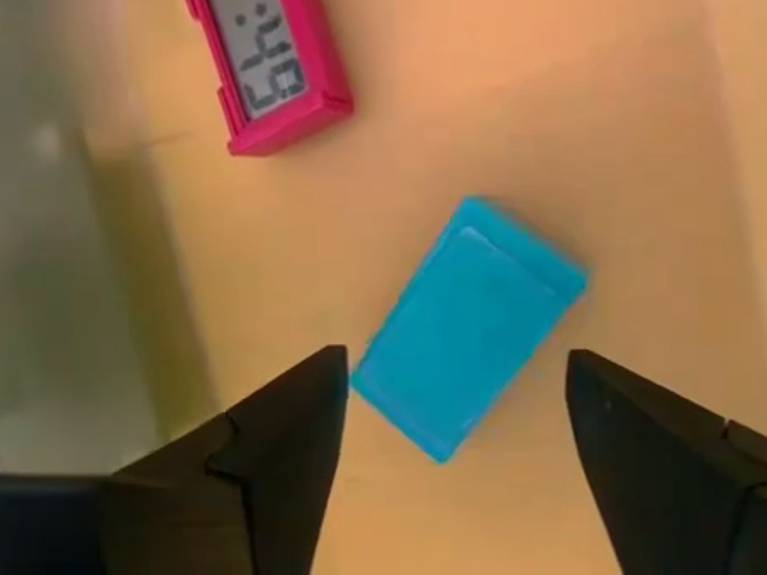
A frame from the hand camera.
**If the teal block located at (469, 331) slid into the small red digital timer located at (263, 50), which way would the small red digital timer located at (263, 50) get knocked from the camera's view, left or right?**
left

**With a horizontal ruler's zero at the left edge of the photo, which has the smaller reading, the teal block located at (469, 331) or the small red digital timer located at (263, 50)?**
the small red digital timer

